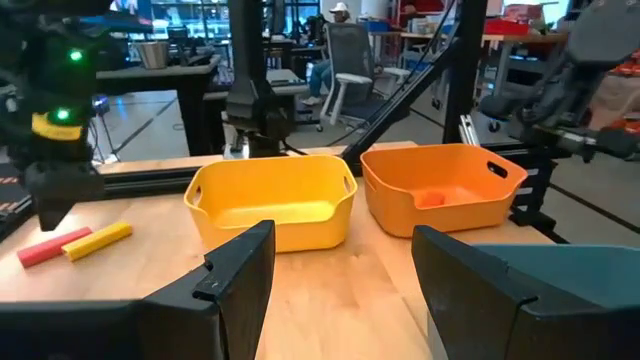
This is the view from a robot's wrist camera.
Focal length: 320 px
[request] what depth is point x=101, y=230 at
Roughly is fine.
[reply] roughly 43 centimetres
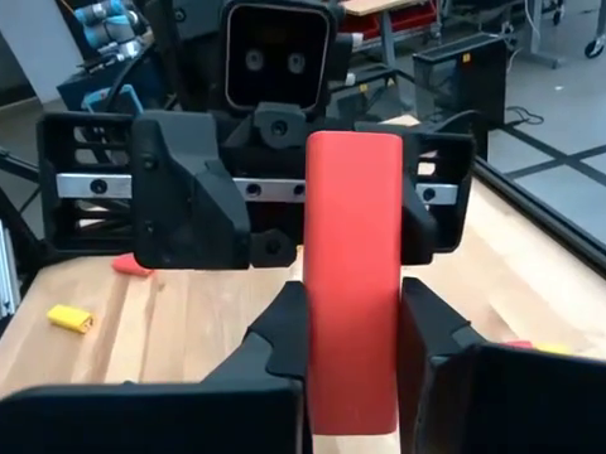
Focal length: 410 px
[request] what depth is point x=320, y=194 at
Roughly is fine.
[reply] roughly 10 centimetres
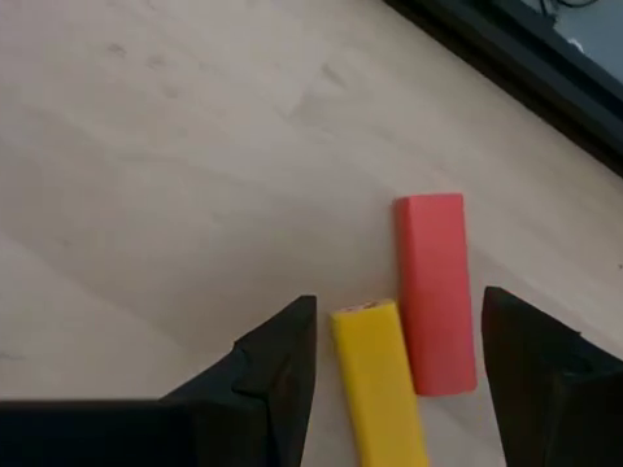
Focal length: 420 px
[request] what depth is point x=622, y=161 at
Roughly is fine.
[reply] roughly 16 centimetres
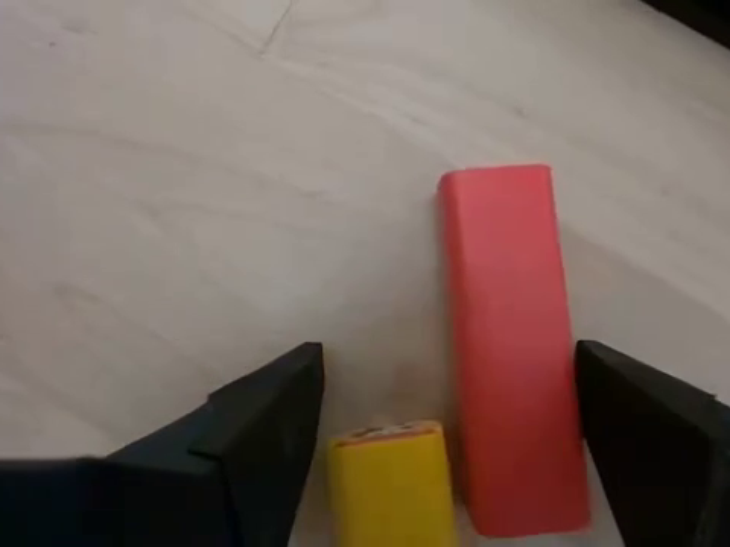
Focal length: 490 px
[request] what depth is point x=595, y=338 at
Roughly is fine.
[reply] roughly 11 centimetres
